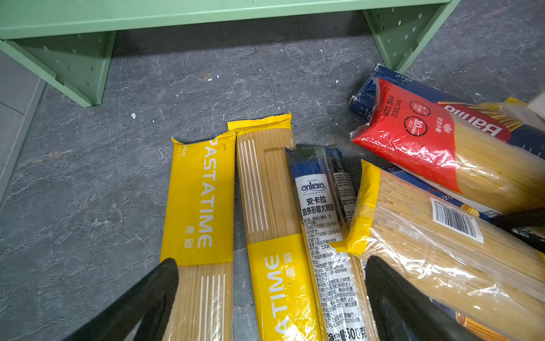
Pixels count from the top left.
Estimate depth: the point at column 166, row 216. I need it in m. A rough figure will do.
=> Approx. 0.23 metres.
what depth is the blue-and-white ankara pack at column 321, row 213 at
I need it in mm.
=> Approx. 208 millimetres.
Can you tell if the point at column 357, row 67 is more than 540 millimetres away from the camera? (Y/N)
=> N.
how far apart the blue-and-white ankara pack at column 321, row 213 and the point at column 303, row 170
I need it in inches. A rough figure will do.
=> Approx. 2 inches.
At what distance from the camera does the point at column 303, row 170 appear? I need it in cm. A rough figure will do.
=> Approx. 23 centimetres.
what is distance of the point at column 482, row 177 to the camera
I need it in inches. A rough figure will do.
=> Approx. 7 inches.
